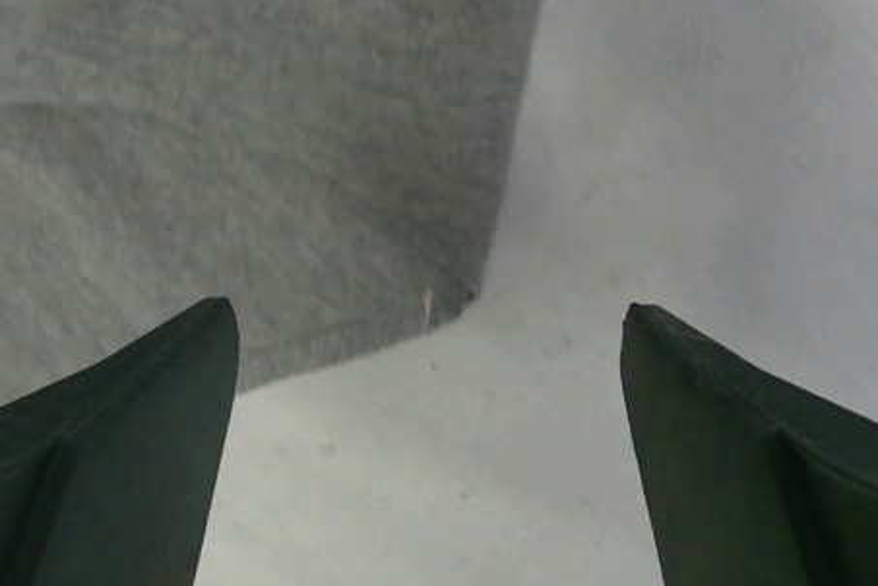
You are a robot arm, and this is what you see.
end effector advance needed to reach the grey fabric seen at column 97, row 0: 5.8 cm
